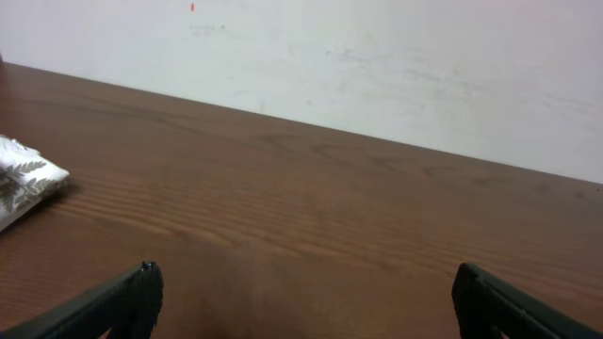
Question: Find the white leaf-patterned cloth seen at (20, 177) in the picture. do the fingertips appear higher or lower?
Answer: Lower.

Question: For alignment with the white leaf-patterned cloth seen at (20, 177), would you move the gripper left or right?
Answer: Left.

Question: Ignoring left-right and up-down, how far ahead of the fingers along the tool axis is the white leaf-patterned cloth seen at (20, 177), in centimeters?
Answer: Approximately 16.6 centimeters.

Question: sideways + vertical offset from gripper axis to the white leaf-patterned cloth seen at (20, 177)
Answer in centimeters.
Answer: Left: 25.1 centimeters, down: 5.1 centimeters.

